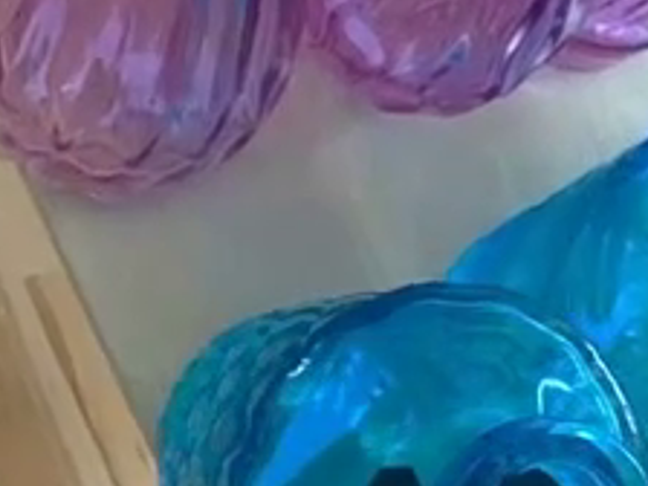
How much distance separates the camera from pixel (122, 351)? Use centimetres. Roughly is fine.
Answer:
20
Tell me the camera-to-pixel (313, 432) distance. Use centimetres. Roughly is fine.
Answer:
12
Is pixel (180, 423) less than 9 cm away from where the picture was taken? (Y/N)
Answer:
N
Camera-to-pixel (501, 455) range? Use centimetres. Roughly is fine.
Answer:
11
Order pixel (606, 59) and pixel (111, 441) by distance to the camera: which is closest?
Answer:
pixel (606, 59)
